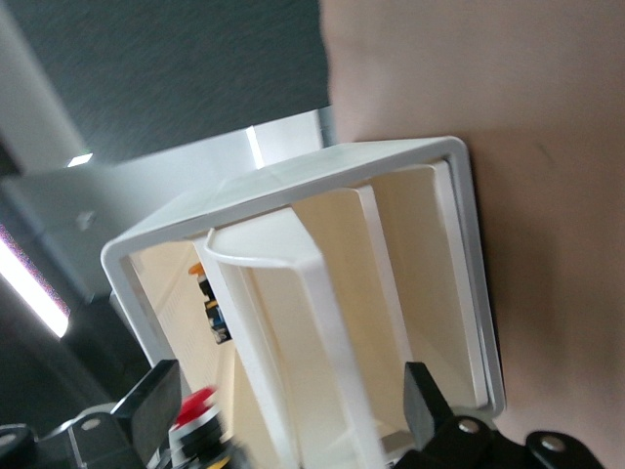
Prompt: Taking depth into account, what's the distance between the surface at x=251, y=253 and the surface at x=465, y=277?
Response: 21.1cm

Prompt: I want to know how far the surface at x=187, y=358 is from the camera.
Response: 35.4cm

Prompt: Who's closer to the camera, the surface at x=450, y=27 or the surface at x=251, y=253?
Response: the surface at x=251, y=253

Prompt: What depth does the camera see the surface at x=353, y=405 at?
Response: 22.8cm

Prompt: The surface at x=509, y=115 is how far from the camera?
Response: 24.9cm

